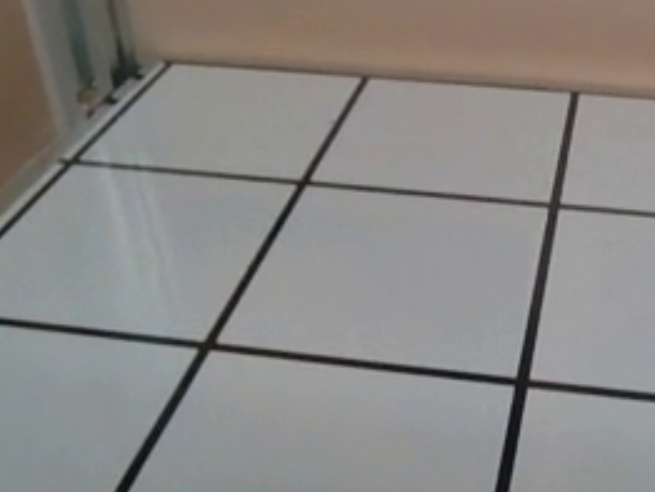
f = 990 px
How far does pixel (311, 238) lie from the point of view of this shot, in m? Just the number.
0.366

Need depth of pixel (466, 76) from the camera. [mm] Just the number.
504

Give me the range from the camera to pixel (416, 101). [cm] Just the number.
45.0

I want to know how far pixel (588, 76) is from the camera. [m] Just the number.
0.484

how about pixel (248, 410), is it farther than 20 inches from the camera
no

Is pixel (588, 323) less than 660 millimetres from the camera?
yes

